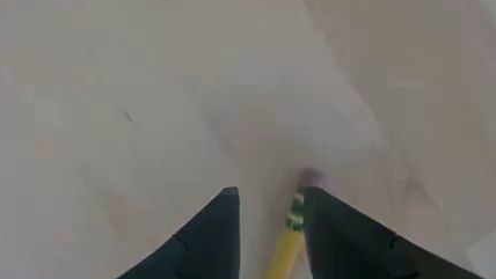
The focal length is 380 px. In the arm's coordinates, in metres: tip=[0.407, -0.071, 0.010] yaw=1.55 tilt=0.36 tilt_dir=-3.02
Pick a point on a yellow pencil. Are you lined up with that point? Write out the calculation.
Yellow pencil: at (276, 266)
Going straight down, the gripper lands at: (274, 205)
Error right in the image: about 0.001 m
Error up in the image: about -0.020 m
Image right, in the arm's axes = (cos(yaw), sin(yaw)) = (cos(1.55), sin(1.55)) = (0.021, 1.000)
Image up, in the arm's axes = (-sin(yaw), cos(yaw)) = (-1.000, 0.021)
Move = error right * image right + error up * image up = 0.001 * (0.021, 1.000) + (-0.020) * (-1.000, 0.021) = (0.020, 0.001) m
New position = tip + move = (0.407, -0.071) + (0.020, 0.001) = (0.427, -0.070) m
Length of the move = sqrt(0.020^2 + 0.001^2) = 0.02002 m
Lined up (within 0.02 m)? 0.02002 >= 0.02, so no
